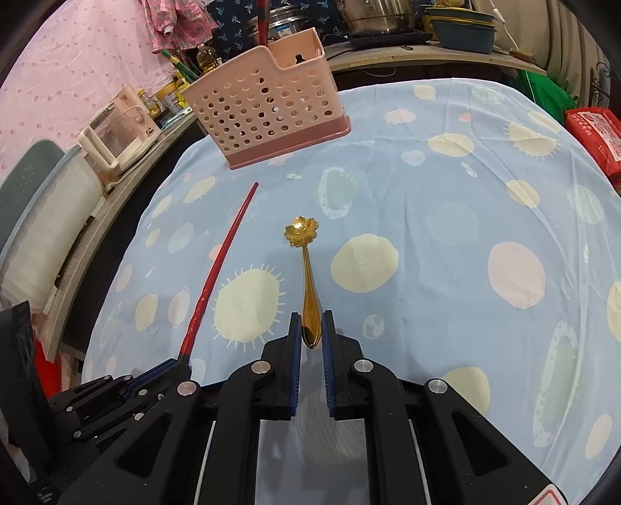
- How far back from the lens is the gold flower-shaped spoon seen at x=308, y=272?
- 17 cm
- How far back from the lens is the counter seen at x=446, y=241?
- 14 cm
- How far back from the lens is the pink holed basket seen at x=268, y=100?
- 24 cm
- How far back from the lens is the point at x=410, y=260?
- 15 cm
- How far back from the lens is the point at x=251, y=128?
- 27 cm
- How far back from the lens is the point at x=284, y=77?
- 21 cm
